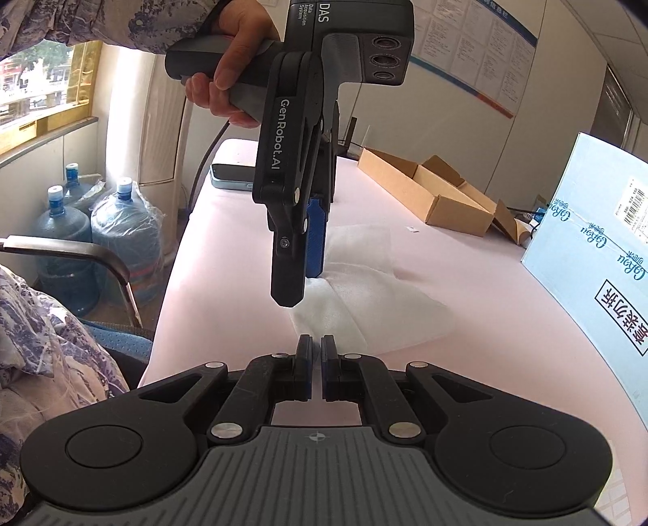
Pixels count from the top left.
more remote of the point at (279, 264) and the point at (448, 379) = point at (279, 264)
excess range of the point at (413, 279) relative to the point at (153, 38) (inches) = 5
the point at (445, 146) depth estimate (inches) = 69
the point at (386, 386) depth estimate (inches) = 3
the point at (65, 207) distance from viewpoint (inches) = 31
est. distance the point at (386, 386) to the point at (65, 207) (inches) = 46
